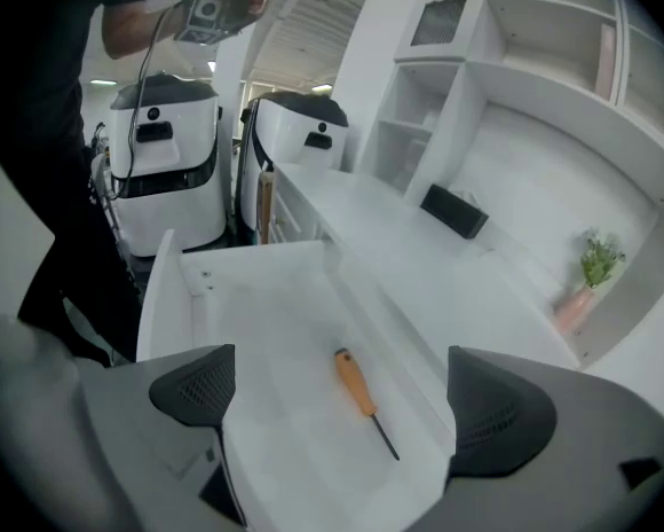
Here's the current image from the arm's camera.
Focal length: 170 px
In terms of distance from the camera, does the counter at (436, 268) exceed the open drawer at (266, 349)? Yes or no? Yes
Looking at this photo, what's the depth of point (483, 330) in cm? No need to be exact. About 18 centimeters
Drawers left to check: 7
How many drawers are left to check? There are 7 drawers left to check.
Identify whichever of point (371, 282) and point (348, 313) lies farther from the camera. Point (348, 313)
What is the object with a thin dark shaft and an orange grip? It is a screwdriver.
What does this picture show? A gripper's two dark-tipped jaws reach over an open white drawer holding an orange-handled screwdriver, beside a white desk with shelves, while a person in dark clothes stands near white machines.
